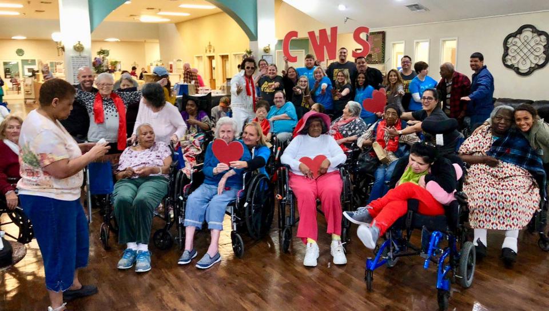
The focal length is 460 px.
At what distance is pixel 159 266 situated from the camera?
3.21m

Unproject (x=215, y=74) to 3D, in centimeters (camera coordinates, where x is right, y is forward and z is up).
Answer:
(-191, 1489, 263)

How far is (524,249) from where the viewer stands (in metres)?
3.44

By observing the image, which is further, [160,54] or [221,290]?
[160,54]

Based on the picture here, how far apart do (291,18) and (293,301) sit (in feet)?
33.8

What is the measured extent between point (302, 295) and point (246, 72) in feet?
11.6

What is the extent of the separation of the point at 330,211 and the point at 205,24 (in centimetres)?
1240

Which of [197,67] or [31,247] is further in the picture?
[197,67]

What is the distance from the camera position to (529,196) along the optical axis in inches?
127

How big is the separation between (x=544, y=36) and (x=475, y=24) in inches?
48.2

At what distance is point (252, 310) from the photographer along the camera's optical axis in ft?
8.47

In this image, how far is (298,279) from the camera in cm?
297

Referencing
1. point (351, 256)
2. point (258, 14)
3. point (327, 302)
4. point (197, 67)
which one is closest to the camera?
point (327, 302)

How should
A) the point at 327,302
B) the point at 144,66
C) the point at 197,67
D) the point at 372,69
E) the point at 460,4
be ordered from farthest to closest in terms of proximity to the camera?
the point at 144,66 → the point at 197,67 → the point at 460,4 → the point at 372,69 → the point at 327,302

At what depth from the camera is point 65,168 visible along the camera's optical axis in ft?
7.14

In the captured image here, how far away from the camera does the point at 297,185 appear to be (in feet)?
11.1

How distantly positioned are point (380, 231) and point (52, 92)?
188cm

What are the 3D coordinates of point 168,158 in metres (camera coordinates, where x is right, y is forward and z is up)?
(-0.81, 3.52, -0.02)

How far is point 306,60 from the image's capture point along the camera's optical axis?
6.14 metres

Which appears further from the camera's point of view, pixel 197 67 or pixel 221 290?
pixel 197 67

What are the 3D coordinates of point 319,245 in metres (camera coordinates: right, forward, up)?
(0.35, 3.56, -0.70)

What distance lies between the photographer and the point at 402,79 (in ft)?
17.8

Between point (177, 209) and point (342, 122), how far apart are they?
72.8 inches
